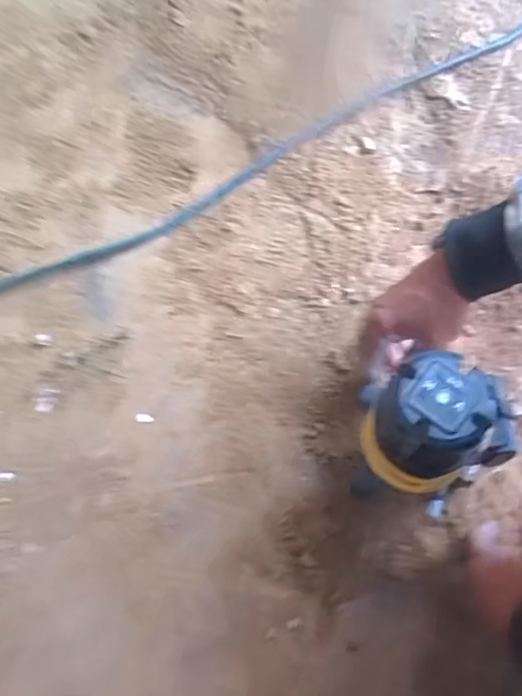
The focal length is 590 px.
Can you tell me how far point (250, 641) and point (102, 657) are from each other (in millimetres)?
130

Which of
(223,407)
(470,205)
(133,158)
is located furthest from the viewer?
(133,158)

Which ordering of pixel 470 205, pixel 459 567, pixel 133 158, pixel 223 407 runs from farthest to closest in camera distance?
pixel 133 158, pixel 470 205, pixel 223 407, pixel 459 567

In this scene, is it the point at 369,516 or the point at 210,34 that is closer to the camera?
the point at 369,516

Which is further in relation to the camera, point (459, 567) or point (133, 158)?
point (133, 158)

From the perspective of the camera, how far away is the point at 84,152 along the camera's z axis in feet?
2.57

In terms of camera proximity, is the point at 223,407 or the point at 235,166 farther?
the point at 235,166

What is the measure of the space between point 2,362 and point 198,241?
0.818 feet

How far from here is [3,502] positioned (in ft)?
2.01

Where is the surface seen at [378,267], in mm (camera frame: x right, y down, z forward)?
(137, -94, 676)

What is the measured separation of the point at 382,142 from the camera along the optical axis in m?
0.75

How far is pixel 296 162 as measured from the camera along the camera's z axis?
29.16 inches

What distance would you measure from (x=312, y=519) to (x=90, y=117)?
584 millimetres

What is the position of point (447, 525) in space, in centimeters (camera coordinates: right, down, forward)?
(18.2, 17.3, 55.9)

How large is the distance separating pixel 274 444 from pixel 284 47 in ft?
1.82

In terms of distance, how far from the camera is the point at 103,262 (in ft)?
2.33

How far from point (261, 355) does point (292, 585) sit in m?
0.23

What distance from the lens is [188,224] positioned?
2.379ft

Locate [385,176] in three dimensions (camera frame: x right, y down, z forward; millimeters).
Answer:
(157, -214, 730)

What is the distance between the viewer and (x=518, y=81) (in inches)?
30.23

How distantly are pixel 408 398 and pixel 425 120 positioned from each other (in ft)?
1.62

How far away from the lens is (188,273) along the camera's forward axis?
2.287 ft

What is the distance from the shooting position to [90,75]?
2.737 ft
